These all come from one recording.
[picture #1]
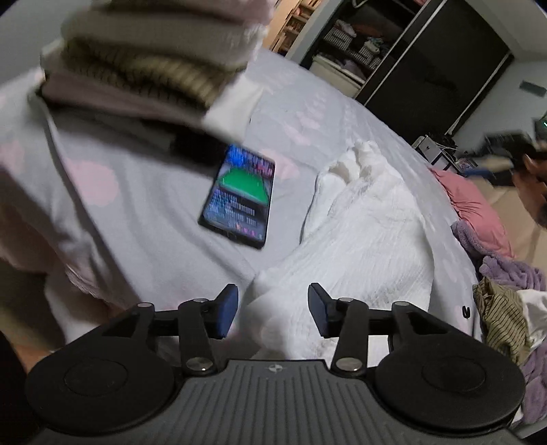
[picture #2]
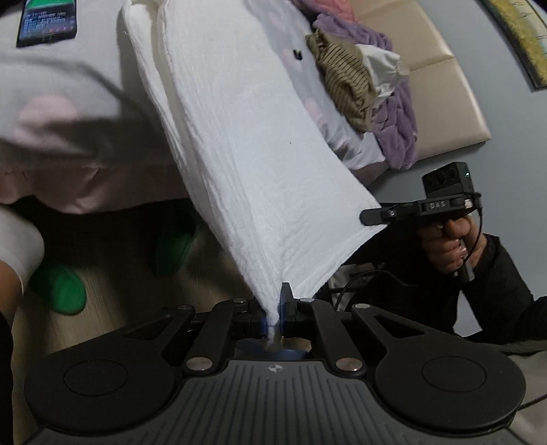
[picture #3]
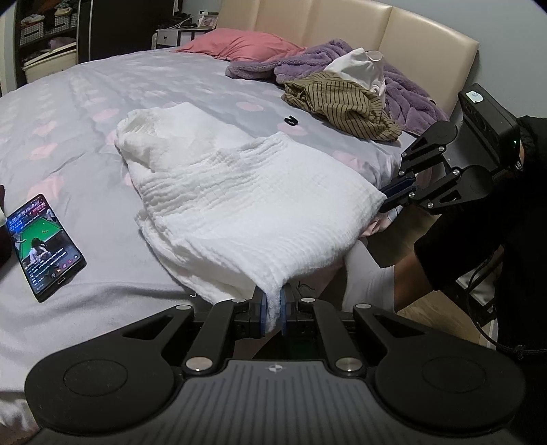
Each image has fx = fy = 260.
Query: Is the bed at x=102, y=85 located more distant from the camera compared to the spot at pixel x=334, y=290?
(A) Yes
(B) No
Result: A
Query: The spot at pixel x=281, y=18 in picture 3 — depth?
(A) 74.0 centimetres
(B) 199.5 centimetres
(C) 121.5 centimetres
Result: C
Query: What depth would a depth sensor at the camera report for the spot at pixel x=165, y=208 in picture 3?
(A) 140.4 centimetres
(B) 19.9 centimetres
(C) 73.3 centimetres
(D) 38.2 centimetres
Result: B
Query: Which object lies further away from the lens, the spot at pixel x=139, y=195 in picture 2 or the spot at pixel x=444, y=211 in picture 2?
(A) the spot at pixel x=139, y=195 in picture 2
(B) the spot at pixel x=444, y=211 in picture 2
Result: A
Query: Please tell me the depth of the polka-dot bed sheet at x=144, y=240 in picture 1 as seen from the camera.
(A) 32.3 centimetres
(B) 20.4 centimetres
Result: B
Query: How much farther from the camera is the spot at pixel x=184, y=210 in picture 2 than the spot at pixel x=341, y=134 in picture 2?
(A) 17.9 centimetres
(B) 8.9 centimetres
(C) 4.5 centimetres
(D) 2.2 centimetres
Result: B
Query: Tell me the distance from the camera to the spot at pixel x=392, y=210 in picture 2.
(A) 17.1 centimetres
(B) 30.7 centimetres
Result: B
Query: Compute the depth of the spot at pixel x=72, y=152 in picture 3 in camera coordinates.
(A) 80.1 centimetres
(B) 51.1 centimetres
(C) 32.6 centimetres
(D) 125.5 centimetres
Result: C
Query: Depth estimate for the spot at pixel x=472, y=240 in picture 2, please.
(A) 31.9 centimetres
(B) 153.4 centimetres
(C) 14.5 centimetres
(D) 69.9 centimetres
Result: A
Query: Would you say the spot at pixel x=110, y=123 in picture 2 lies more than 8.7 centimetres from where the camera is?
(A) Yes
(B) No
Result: A
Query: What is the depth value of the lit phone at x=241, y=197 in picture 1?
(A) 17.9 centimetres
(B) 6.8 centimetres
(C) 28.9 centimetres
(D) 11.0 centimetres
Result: C
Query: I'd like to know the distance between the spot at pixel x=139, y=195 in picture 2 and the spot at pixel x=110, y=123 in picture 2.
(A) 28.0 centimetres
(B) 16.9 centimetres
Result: B
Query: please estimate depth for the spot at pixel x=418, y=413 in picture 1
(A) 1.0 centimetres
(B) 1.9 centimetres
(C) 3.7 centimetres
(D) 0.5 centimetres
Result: C
